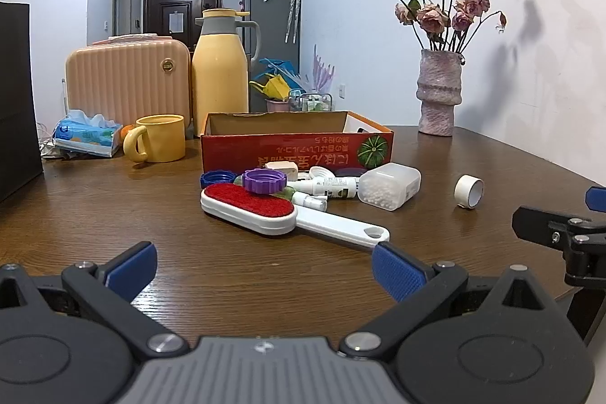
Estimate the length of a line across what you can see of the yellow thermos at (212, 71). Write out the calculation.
Real size ≈ 13.9 cm
Edges: (191, 70), (249, 75)
Size in pixels = sqrt((249 - 191)^2 + (75 - 70)^2) = 58 px
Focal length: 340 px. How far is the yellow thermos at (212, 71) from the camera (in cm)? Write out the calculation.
Depth = focal length * real size / size in pixels = 340 * 13.9 / 58 = 81.5 cm
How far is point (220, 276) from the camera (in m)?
0.299
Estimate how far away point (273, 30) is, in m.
3.210
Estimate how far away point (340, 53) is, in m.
2.223
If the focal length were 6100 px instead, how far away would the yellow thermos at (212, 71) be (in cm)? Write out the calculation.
Depth = focal length * real size / size in pixels = 6100 * 13.9 / 58 = 1461.9 cm
